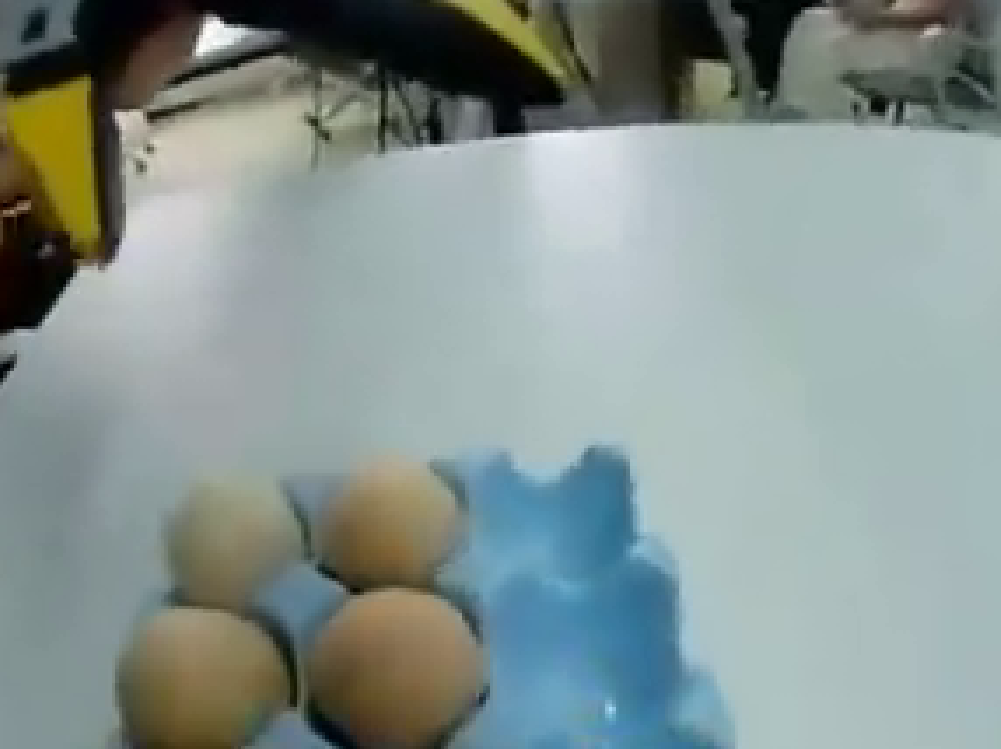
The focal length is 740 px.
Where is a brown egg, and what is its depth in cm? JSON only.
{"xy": [393, 670], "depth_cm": 14.9}
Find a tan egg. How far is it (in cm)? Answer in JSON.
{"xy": [232, 533], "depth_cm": 19.0}
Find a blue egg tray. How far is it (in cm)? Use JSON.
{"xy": [621, 705], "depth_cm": 15.9}
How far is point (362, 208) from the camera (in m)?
0.460
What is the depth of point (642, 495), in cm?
23.6
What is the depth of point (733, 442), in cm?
24.8
